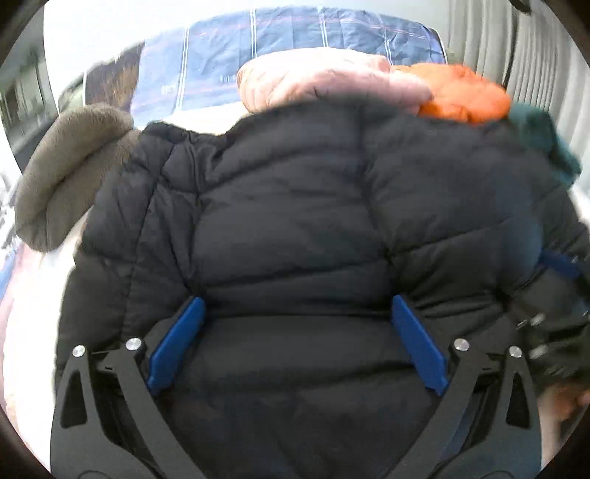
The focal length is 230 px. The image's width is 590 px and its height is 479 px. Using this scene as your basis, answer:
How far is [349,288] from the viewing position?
11.0 cm

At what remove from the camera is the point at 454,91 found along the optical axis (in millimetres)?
238

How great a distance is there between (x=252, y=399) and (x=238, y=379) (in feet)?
0.036

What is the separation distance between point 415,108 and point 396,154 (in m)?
0.190

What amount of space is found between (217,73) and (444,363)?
101.2 centimetres

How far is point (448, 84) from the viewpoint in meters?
0.251

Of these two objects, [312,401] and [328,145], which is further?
[328,145]

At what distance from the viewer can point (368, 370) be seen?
84 mm

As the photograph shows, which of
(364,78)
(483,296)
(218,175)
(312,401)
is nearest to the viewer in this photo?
(312,401)

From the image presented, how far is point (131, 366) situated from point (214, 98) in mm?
903

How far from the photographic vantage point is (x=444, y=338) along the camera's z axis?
0.072 metres

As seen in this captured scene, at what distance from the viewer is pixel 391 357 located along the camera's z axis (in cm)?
8.7

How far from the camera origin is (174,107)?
0.682 meters

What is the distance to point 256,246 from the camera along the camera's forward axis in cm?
11.6

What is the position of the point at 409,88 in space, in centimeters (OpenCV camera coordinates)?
(14.1, -18.3, 21.5)

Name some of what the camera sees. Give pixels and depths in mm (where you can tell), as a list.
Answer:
- black puffer jacket (295, 221)
- brown fleece (70, 166)
- bed (258, 44): 703 mm
- pink jacket (325, 81): 189 mm
- orange garment (465, 92): 227 mm

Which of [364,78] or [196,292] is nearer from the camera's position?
[196,292]

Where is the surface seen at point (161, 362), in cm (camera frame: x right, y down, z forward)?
(-5.1, 4.8, 6.6)
